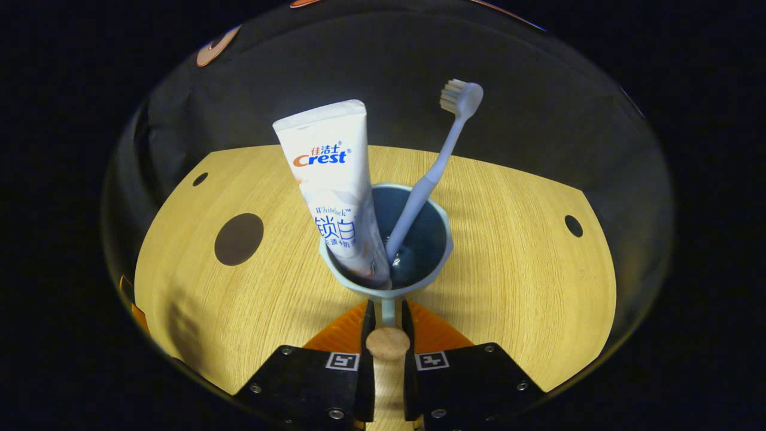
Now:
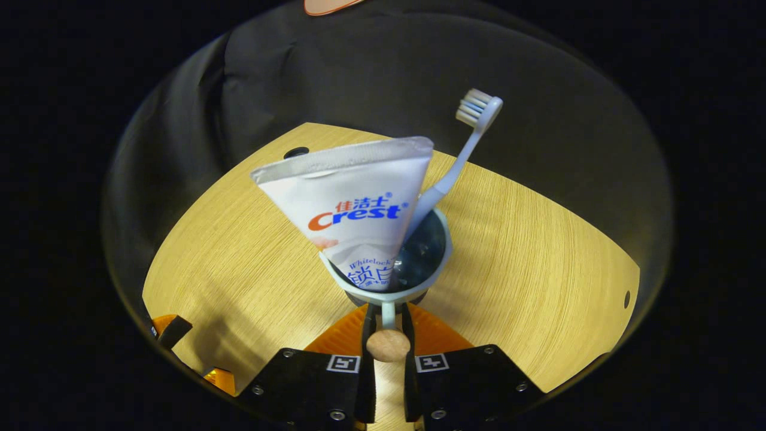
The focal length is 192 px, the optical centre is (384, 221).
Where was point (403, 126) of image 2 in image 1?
hidden
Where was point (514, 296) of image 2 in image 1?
[494, 252]
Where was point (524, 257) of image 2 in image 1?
[489, 214]
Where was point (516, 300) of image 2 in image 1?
[497, 255]
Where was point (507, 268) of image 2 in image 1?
[477, 228]
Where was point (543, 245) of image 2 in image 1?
[504, 200]
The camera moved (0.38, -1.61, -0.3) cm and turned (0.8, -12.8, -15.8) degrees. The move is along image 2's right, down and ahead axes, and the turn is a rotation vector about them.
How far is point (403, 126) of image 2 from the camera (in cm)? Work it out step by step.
In image 1: hidden, so can't triangulate
Depth ~ 34.7 cm
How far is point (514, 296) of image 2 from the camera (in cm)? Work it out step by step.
In image 1: (494, 252)
Lens distortion: too large to triangulate
Depth ~ 18.9 cm
